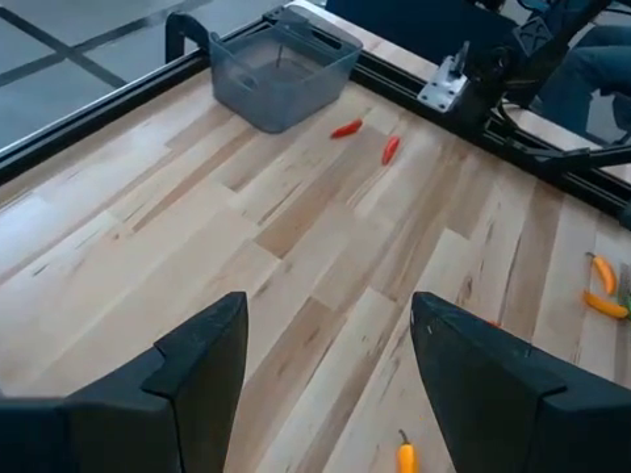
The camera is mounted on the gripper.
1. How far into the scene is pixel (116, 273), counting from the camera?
~39cm
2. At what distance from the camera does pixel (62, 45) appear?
~200cm
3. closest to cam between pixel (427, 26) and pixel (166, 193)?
Pixel (166, 193)
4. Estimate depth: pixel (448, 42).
~151cm
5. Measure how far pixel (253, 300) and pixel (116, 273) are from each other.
~13cm
